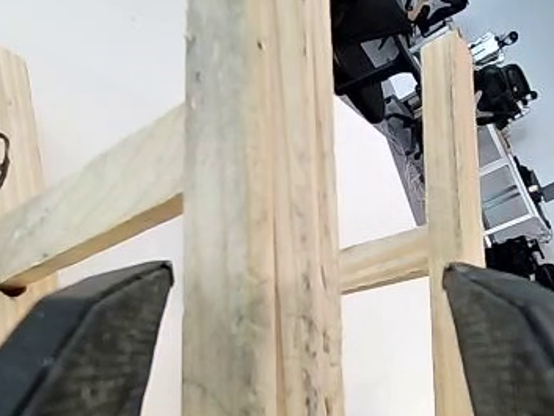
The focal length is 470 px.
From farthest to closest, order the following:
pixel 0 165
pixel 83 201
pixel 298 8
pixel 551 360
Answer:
pixel 0 165
pixel 83 201
pixel 298 8
pixel 551 360

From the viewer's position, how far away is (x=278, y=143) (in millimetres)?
94

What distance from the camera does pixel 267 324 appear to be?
0.276 feet

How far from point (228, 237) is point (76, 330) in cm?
3.0

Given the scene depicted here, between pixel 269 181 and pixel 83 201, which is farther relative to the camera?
pixel 83 201

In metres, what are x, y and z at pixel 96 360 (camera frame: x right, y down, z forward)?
(-0.027, 0.023, 0.071)

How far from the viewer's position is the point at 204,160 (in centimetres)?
9.4

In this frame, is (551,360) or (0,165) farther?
(0,165)

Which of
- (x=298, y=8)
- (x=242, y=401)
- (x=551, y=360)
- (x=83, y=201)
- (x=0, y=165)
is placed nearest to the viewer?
(x=551, y=360)

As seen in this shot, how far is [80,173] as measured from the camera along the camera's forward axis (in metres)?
0.15

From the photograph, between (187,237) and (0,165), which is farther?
(0,165)

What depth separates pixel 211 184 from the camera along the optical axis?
3.61 inches

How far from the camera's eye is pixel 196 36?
10.0cm

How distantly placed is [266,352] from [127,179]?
0.253ft

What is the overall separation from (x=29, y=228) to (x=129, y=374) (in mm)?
95

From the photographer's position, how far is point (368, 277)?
0.21m

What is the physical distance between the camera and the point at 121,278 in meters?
0.09

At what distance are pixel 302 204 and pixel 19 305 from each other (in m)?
0.12

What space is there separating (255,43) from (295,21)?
15 mm

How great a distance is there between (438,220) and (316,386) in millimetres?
122

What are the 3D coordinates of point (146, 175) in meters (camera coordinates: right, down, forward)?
(-0.036, -0.009, 0.134)

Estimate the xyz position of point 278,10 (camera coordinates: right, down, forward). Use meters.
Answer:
(0.000, -0.040, 0.099)

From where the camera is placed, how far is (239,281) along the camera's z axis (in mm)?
85
